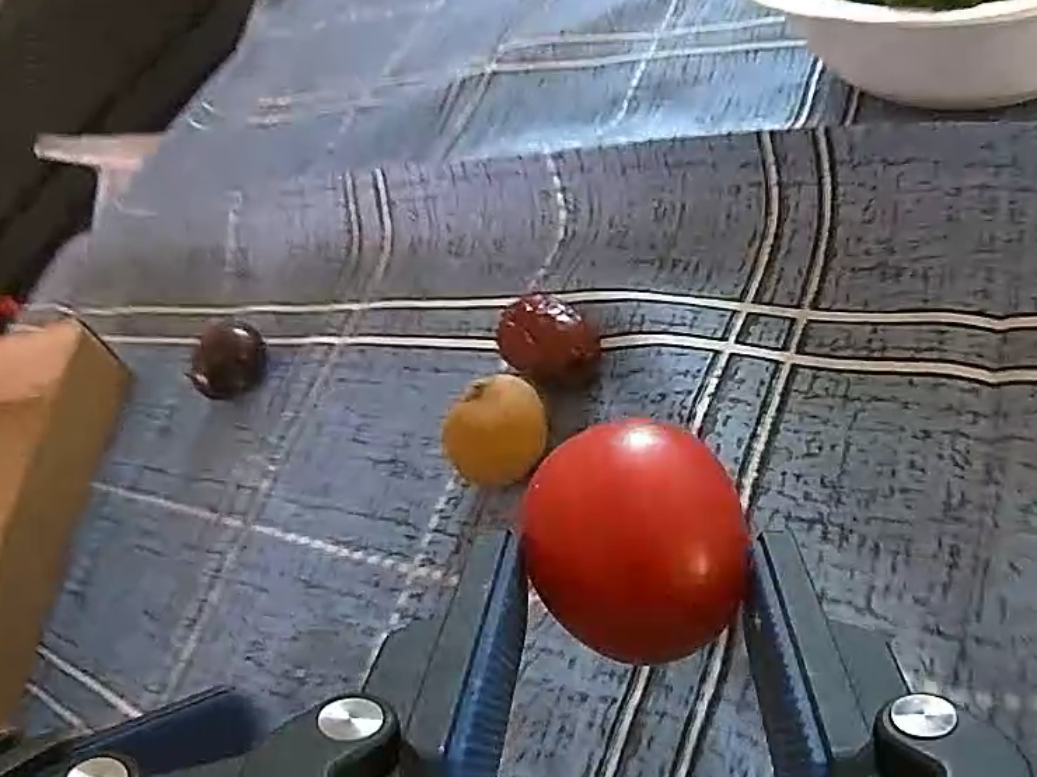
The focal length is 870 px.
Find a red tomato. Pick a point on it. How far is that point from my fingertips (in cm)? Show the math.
Where the fingertips would meet: pixel (634, 571), depth ≈ 12.9 cm
Red tomato: pixel (635, 541), depth ≈ 10.6 cm
Ahead = object depth - fingertip depth = 10.6 - 12.9 = -2.3 cm
Right of the fingertips ≈ 0.0 cm
Down from the fingertips ≈ -1.1 cm
Distance = √(ahead² + right² + down²) = √((-2.3)² + 0.0² + (-1.1)²) = 2.5 cm
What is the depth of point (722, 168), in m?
0.24
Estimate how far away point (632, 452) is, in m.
0.11
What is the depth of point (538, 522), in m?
0.11
